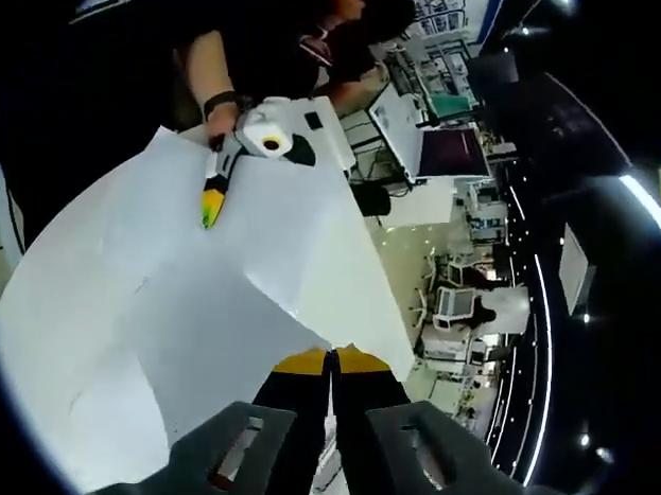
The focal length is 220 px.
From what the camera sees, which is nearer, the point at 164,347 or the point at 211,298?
the point at 164,347

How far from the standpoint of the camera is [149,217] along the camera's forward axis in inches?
9.47

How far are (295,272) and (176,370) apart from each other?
300 mm

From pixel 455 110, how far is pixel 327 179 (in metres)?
1.173

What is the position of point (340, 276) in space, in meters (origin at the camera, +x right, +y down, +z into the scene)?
(0.024, 0.073, 0.565)

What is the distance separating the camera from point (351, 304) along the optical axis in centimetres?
59.7

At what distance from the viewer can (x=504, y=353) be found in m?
2.309

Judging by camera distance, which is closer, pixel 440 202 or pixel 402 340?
pixel 402 340

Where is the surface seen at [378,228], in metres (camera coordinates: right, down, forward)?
(0.520, -0.209, 2.398)

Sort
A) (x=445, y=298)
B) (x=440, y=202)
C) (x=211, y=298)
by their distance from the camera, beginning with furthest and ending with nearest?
1. (x=445, y=298)
2. (x=440, y=202)
3. (x=211, y=298)

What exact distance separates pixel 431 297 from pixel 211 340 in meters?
3.589

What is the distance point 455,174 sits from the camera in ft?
1.799

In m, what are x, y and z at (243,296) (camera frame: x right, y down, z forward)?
(-0.150, 0.084, 0.359)

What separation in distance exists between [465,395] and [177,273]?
596.8 cm

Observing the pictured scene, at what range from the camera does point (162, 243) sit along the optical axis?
0.258m

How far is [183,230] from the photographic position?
0.931 feet

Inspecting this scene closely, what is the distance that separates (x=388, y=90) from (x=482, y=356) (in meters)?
3.522

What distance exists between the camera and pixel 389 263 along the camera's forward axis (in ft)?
8.521

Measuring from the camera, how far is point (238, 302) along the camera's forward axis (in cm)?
35.0

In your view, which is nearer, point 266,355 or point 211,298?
point 211,298

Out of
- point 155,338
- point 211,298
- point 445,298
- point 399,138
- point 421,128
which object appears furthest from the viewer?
point 445,298

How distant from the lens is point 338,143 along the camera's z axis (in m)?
0.583

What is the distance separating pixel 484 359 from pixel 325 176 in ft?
11.472
